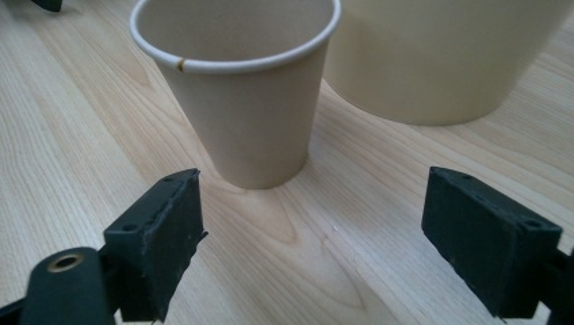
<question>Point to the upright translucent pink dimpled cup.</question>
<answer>This photo doesn't show any upright translucent pink dimpled cup.</answer>
